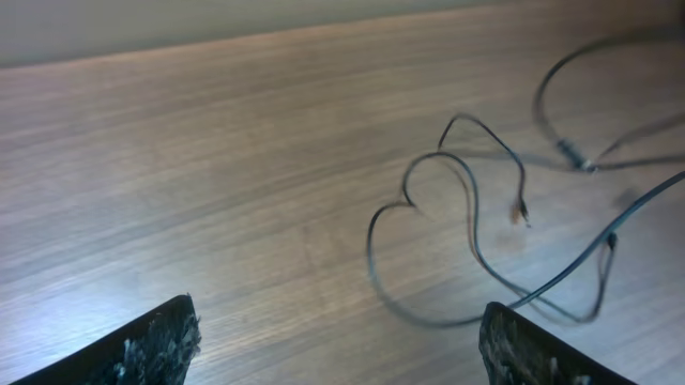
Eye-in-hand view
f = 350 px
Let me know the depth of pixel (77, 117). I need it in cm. 38.8 cm
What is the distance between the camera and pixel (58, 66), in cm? 41.0 cm
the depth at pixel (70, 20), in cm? 38.4 cm
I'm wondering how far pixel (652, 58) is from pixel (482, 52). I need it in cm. 31.3 cm
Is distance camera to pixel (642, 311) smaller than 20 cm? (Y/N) N
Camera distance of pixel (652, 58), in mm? 576 mm
